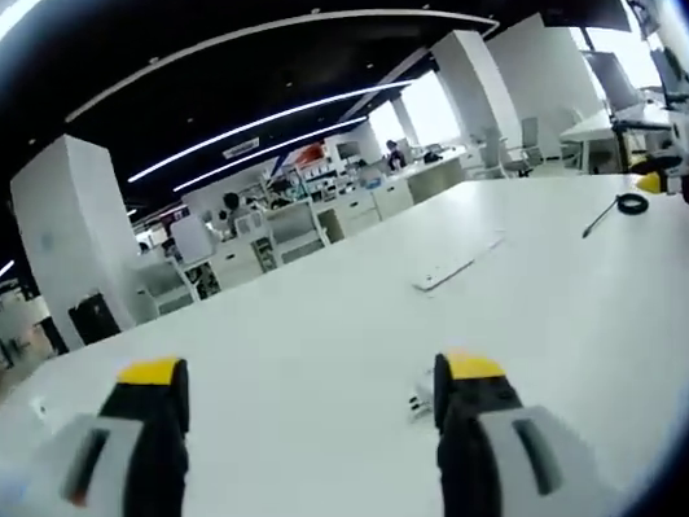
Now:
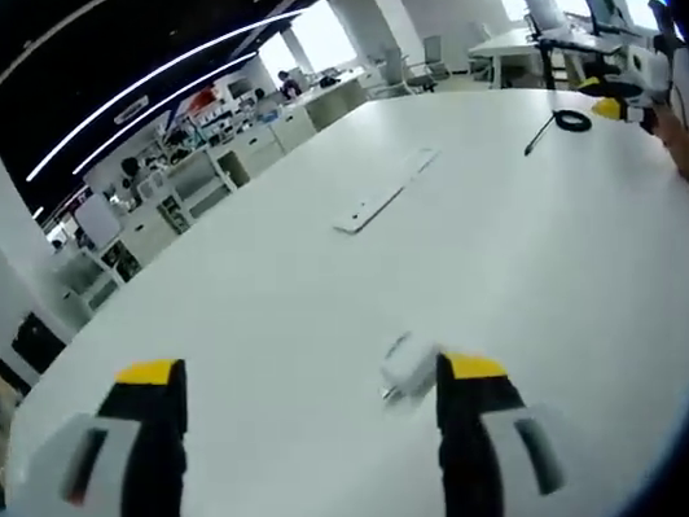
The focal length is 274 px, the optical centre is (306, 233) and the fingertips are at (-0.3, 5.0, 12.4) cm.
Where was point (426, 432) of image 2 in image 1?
[431, 437]
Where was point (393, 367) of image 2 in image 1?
[426, 383]
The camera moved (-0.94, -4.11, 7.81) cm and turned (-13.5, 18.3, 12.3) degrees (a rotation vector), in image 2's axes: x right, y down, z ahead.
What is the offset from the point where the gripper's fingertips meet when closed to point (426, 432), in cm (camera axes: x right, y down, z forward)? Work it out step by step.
In image 1: (431, 437)
Lens distortion: noticeable, but triangulation still works here
Corrected for the turn = (431, 437) rotated by (13.5, -18.3, -12.3) degrees = (354, 321)
Disparity in y = 321 - 432 = -111 px
Pixels from centre = 321 - 233 = 88 px
Depth = (focal length × move down - pixels from centre × move ahead) / disparity = (274 × (-4.11) - 88 × 7.81) / (-111) = (-1126.14 - 687.28) / (-111) = -1813.42 / (-111) = 16.3 cm
Right of the camera ≈ 9.8 cm
Down from the camera ≈ 16.2 cm
Offset = (right, down, depth) - fingertips = (9.8, 16.2, 16.3) - (-0.3, 5.0, 12.4) = (10.1, 11.2, 3.9) cm
Between the fingers? no
